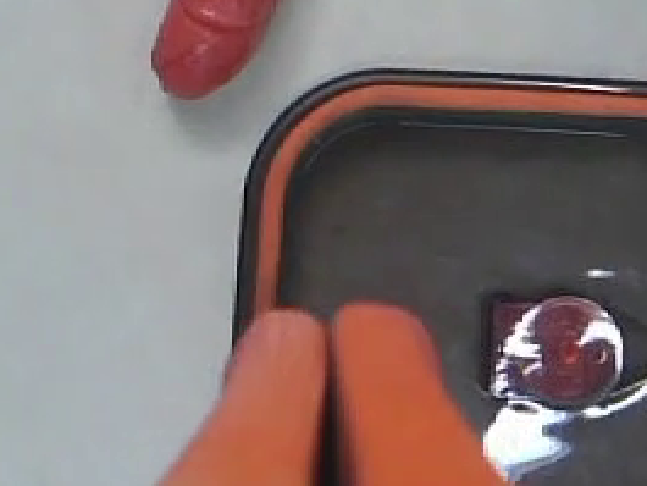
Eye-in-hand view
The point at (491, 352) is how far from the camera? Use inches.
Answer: Depth: 13.8 in.
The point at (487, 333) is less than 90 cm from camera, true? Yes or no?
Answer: yes
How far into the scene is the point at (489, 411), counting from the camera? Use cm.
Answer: The depth is 35.4 cm.
